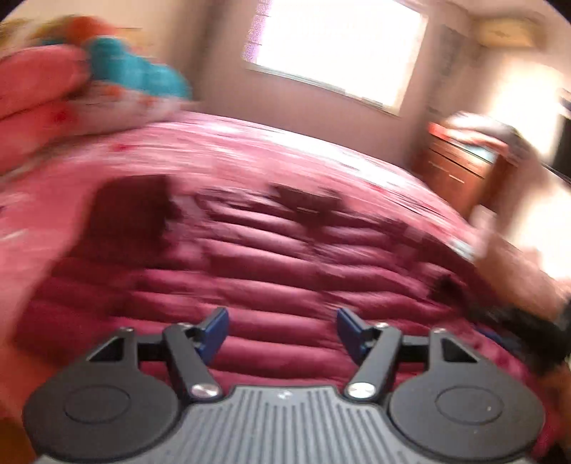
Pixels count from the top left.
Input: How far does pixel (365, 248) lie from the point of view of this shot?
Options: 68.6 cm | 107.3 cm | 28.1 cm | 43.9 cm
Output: 43.9 cm
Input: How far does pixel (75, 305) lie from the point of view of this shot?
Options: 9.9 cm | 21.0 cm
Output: 21.0 cm
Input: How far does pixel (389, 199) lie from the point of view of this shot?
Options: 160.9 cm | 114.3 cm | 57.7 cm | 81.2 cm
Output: 81.2 cm
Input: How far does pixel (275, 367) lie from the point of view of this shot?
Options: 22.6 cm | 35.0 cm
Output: 22.6 cm
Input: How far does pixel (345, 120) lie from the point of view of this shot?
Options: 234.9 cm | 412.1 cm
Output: 234.9 cm
